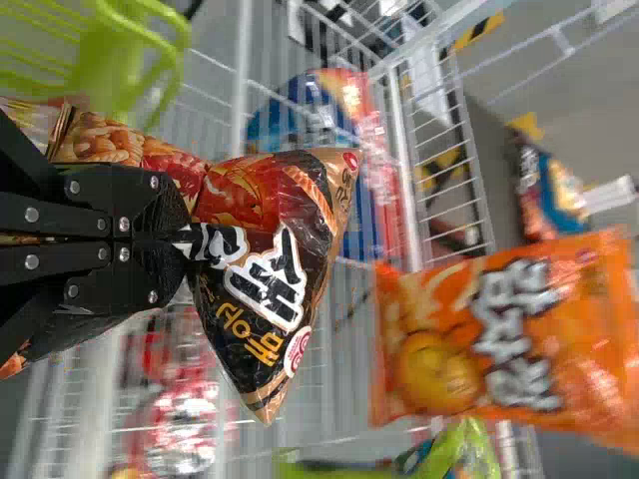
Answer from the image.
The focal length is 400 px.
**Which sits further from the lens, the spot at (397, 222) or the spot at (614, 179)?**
The spot at (614, 179).

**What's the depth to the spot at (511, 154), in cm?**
145 cm.

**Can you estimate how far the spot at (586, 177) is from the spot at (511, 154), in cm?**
84 cm.

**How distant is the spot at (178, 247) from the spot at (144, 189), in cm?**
3 cm.

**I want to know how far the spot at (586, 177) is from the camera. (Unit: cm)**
199 cm.

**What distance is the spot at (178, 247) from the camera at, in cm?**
16 cm.

